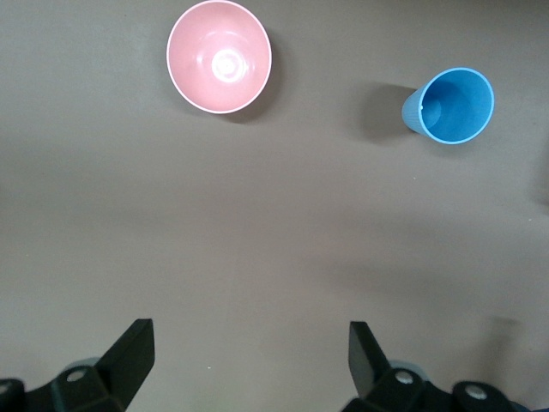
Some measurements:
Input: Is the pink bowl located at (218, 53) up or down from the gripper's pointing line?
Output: up
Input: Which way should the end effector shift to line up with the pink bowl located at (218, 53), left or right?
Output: left
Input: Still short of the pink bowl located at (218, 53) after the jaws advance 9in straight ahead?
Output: yep
